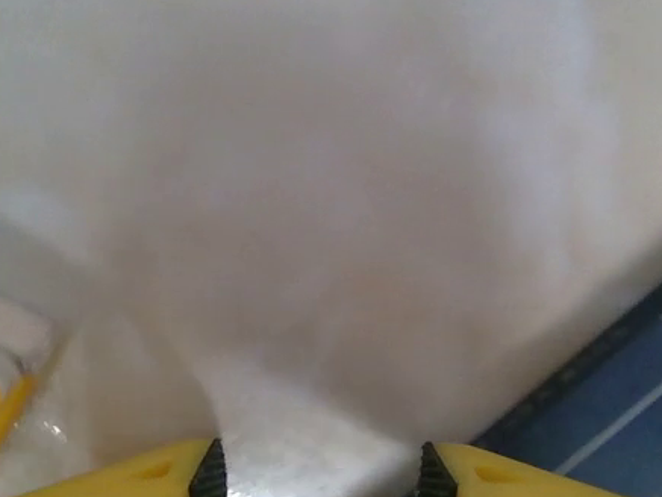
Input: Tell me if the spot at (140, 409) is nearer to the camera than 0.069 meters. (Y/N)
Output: N.
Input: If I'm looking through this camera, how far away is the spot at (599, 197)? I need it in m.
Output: About 0.094 meters.
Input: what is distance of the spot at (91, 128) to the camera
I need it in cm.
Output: 7.8 centimeters from the camera.
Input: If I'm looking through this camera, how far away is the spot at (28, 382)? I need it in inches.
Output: Looks like 2.9 inches.
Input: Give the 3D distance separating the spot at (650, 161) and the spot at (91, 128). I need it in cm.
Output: Around 8.3 centimeters, point to point.
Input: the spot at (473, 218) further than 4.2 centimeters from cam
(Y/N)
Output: Y.
